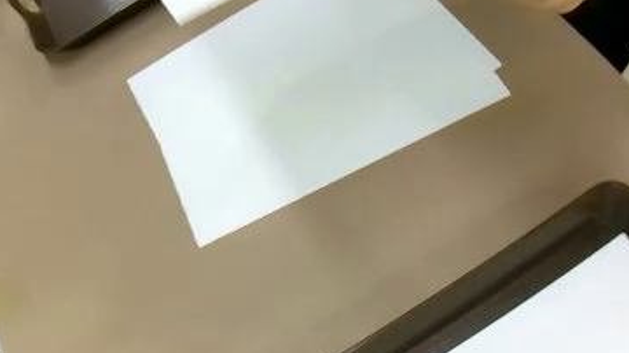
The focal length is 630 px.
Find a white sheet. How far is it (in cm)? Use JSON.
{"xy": [346, 65], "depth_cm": 56.2}
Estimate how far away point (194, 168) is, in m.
0.554
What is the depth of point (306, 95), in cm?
55.9
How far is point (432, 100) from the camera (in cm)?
52.7
